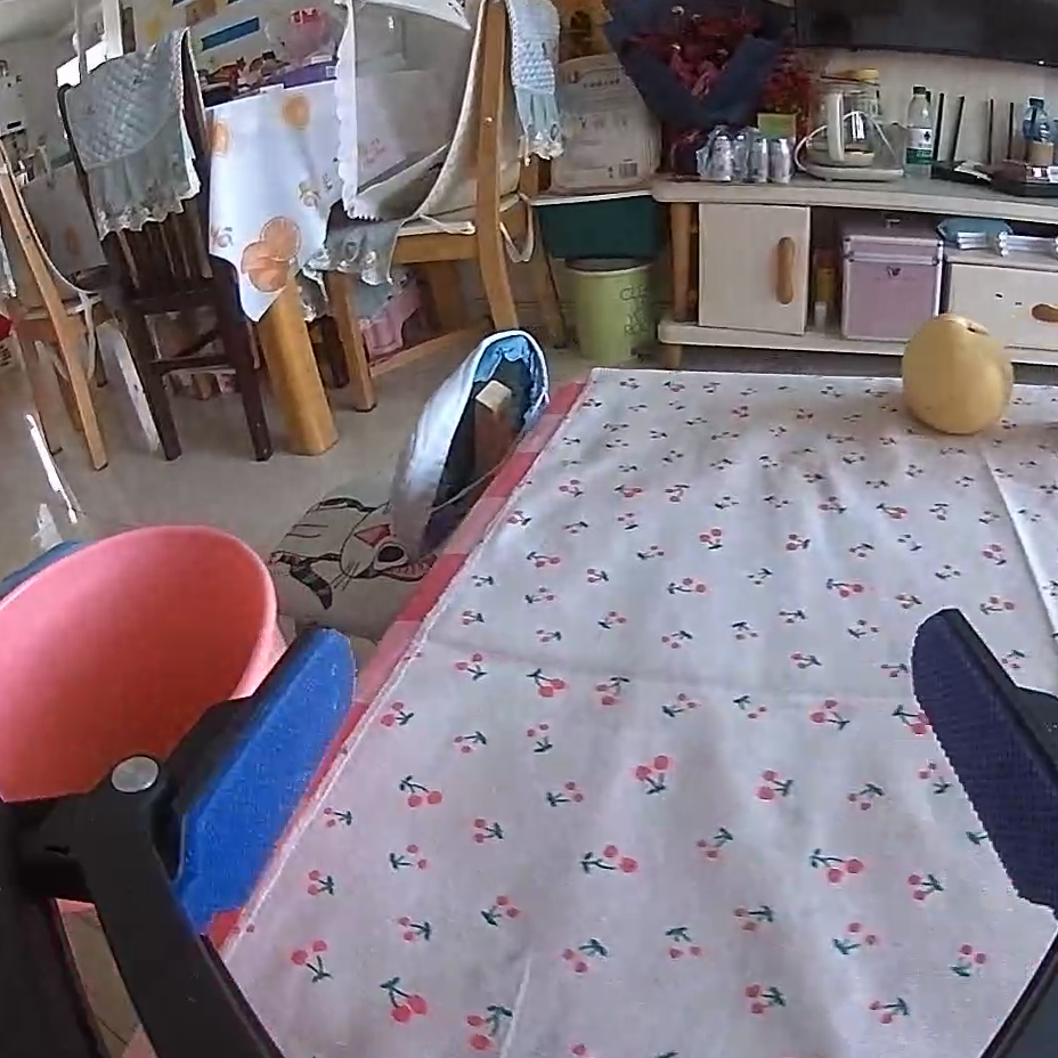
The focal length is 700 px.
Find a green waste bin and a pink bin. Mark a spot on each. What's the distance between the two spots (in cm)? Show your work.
Green waste bin: pixel (609, 309), depth ≈ 166.5 cm
Pink bin: pixel (95, 653), depth ≈ 29.9 cm
Offset in the image plane ≈ 48.7 cm
Depth offset = 166.5 - 29.9 = 136.6 cm
Total distance = √(offset in the image plane² + depth offset²) = √(48.7² + 136.6²) = 145.0 cm
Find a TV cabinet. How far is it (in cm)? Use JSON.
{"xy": [985, 266], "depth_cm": 133.7}
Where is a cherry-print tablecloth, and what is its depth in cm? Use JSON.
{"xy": [755, 766], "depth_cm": 24.2}
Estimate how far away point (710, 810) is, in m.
0.23
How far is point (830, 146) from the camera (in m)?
1.34
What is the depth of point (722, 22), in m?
1.39
